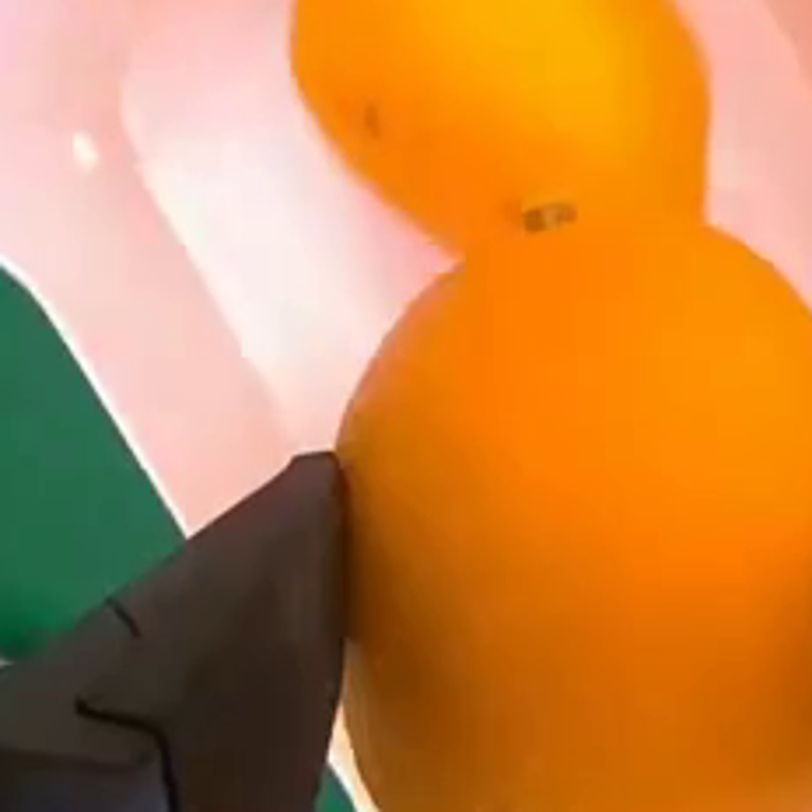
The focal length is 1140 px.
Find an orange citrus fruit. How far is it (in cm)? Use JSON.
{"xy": [495, 54], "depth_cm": 15.9}
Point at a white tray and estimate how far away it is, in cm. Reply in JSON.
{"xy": [57, 106], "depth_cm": 21.2}
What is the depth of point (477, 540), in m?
0.092
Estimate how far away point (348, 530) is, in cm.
10.1
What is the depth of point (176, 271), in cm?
22.2
